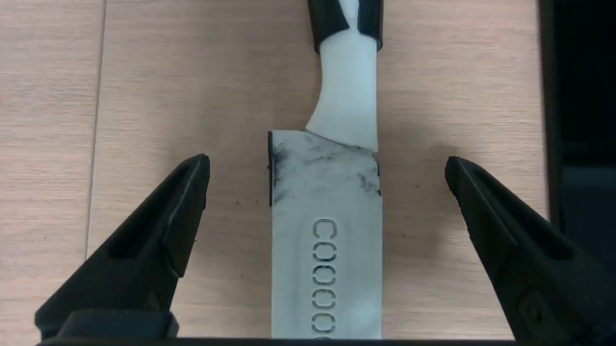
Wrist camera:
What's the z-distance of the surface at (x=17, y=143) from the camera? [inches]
About 5.4 inches
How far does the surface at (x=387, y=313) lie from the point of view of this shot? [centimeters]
About 13.3 centimeters
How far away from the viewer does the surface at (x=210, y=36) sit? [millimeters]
About 139 millimeters
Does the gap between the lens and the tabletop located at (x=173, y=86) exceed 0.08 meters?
Yep
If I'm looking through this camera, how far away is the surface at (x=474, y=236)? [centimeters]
About 10.5 centimeters
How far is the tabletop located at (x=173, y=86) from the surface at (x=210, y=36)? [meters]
About 0.028 meters
